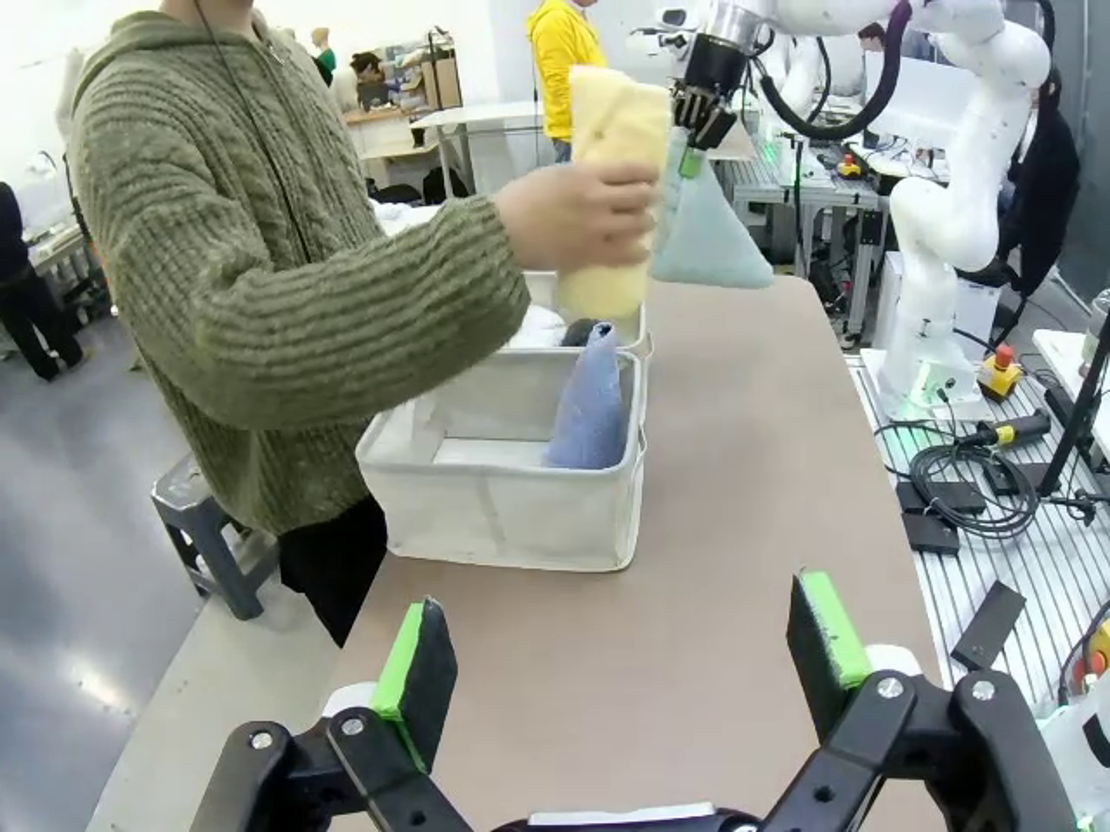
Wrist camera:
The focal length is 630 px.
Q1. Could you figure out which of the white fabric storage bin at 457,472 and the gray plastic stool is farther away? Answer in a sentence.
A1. Depth comparison of the white fabric storage bin at 457,472 and the gray plastic stool: the farther is the gray plastic stool.

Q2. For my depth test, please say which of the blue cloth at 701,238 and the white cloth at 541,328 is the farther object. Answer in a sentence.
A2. Comparing the blue cloth at 701,238 with the white cloth at 541,328, the object at greater depth is the white cloth.

